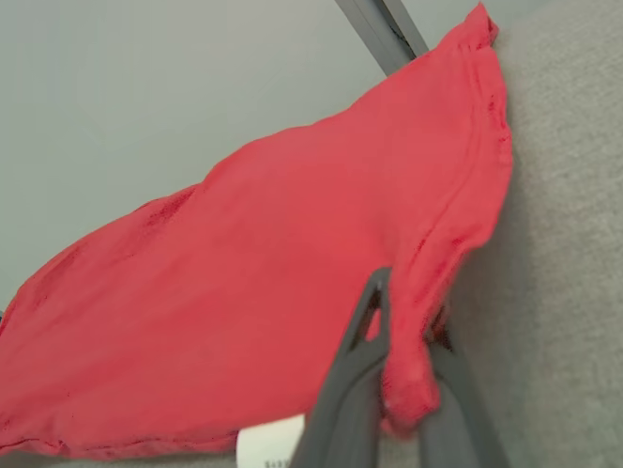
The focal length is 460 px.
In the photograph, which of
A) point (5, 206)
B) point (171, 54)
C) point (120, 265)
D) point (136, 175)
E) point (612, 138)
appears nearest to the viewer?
point (612, 138)

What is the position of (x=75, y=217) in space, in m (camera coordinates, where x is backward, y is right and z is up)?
(-0.867, -0.393, 0.027)

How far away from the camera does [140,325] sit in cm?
23.9

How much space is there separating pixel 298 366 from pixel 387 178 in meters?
0.081

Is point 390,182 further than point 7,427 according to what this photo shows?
No

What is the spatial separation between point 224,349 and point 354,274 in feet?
0.204

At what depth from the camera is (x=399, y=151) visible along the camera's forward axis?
19.1 centimetres

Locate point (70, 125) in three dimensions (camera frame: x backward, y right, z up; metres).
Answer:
(-0.734, -0.336, 0.153)

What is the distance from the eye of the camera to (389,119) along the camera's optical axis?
0.709 feet

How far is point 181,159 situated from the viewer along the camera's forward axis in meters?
0.744

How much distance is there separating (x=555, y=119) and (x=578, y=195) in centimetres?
4.7

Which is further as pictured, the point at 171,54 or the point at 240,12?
the point at 171,54

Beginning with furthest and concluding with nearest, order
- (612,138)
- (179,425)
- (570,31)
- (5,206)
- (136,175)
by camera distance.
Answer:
1. (5,206)
2. (136,175)
3. (570,31)
4. (179,425)
5. (612,138)

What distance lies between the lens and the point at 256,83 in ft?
2.090

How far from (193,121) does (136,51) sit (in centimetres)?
10.8

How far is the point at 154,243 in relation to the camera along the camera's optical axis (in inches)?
11.55

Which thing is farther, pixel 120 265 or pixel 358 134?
pixel 120 265

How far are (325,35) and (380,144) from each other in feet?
1.389

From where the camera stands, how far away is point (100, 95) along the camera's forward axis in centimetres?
69.2

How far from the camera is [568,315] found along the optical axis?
0.365ft

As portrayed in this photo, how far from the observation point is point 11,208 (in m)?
0.873

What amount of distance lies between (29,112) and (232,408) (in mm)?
708

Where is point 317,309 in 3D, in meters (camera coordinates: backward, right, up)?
(-0.172, 0.002, -0.028)
